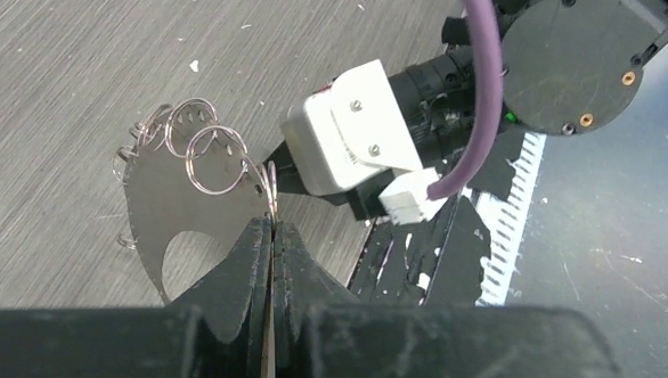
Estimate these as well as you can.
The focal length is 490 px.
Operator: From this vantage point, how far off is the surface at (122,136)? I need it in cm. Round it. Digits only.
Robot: 35
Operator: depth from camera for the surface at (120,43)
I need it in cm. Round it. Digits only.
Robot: 37
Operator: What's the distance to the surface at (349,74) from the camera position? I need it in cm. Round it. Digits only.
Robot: 21
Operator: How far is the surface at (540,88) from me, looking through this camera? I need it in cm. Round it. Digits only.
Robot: 21
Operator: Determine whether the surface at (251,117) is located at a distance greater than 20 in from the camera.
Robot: No.
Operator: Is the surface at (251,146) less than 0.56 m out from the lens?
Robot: Yes.
